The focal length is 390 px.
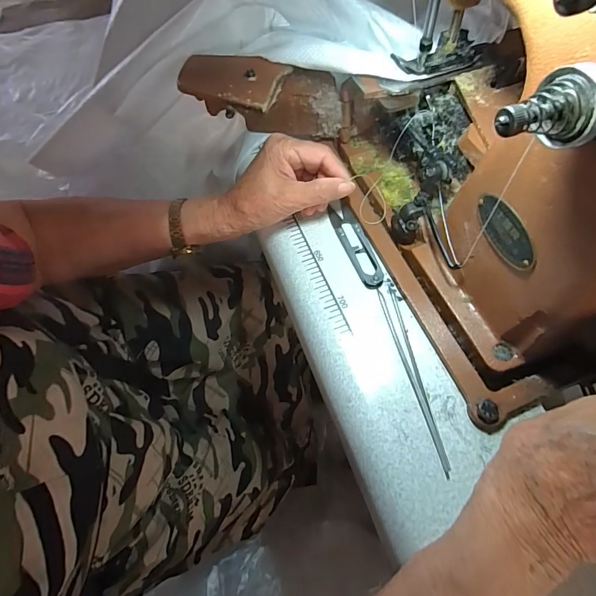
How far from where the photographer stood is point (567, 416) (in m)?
0.204

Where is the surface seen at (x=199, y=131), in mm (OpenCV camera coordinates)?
(-108, -185, 421)

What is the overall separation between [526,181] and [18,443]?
34.2 cm

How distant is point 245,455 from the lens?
0.581m

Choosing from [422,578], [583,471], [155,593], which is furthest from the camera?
[155,593]

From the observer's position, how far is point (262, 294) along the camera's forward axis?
1.868 ft

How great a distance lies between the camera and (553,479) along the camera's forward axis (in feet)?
0.632

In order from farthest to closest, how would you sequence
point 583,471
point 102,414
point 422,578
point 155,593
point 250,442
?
1. point 155,593
2. point 250,442
3. point 102,414
4. point 422,578
5. point 583,471

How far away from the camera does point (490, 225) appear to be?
9.87 inches

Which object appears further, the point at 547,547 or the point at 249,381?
the point at 249,381

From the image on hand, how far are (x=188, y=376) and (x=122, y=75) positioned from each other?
39.1cm

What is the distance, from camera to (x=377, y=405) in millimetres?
286

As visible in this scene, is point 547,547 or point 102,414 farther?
point 102,414

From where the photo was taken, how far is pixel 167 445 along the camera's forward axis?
1.484 feet

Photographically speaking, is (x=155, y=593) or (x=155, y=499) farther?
(x=155, y=593)

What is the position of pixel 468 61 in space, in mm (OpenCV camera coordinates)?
(139, -194, 306)

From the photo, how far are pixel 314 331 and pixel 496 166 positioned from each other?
17.7 centimetres

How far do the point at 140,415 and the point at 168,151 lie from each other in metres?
0.296

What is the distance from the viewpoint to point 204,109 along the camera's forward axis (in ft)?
1.323

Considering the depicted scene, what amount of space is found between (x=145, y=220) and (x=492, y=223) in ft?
0.941

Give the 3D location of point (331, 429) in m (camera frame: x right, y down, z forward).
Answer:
(0.077, 0.296, 0.898)

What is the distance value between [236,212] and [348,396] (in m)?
0.181

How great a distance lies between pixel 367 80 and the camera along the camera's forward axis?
1.030ft
